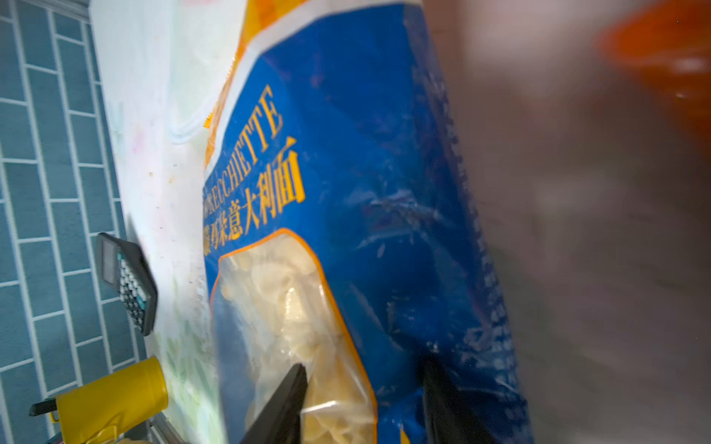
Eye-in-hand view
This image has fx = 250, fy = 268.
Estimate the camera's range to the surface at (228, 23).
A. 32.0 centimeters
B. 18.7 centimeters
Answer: B.
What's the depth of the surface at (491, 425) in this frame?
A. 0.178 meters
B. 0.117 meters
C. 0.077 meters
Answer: C.
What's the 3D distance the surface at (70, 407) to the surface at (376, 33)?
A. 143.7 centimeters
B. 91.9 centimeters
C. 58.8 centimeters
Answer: C.
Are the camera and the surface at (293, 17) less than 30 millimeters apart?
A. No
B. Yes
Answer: A.
